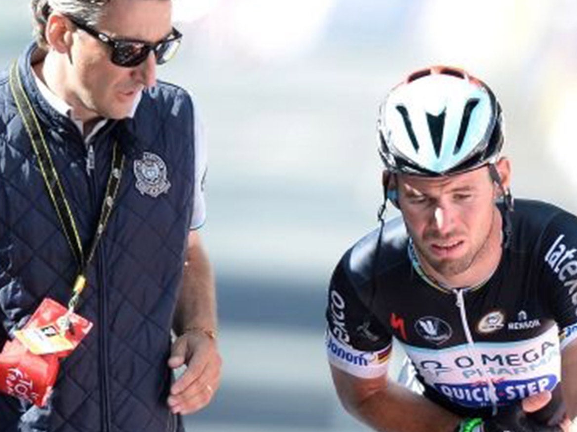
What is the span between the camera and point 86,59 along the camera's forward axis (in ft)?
34.4

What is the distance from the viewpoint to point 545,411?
11.9 metres

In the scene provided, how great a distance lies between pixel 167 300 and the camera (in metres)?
10.9

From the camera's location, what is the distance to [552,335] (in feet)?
38.3

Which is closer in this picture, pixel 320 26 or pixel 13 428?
pixel 13 428

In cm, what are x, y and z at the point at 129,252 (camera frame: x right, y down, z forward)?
(-33, 8, 1069)

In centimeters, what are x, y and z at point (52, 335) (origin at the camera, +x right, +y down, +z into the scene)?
(-48, 24, 1038)

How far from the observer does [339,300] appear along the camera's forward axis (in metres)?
11.6

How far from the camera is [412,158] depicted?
422 inches

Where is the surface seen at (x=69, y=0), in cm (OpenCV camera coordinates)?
(-45, -44, 1041)

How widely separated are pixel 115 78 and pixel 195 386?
2.61 ft

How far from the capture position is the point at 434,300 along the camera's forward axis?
11.4 m

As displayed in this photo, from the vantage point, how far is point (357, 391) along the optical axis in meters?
11.8

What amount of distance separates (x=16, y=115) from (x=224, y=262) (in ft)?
136

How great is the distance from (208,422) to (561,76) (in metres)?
30.8

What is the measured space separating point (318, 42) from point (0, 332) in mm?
60844

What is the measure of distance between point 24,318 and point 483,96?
1.17 meters

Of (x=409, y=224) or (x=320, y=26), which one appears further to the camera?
(x=320, y=26)

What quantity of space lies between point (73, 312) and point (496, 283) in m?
1.26

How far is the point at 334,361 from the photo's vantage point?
11.8 meters
